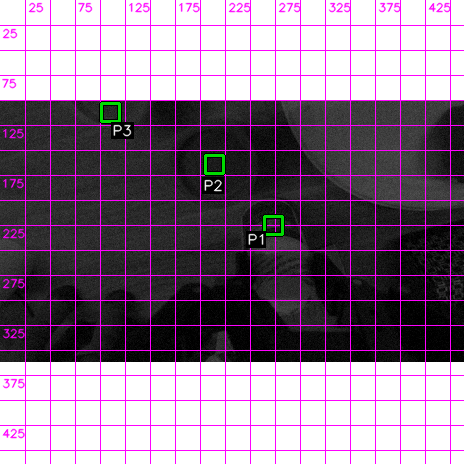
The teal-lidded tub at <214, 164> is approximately 2 inches in width.
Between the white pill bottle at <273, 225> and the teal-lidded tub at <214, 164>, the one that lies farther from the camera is the white pill bottle.
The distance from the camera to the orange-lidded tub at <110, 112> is 6 inches.
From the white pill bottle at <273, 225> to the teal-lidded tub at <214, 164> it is 2 inches.
